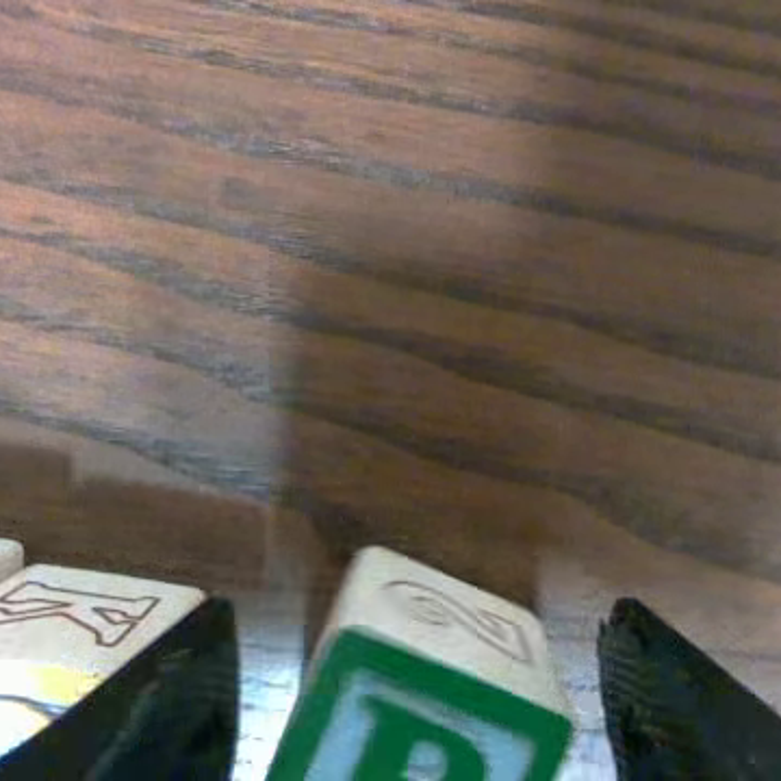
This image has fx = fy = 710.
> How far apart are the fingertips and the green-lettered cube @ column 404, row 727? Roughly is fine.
Approximately 0.02 meters.
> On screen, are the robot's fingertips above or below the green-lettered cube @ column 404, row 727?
Above.
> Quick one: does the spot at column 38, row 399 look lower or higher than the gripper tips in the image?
Higher.
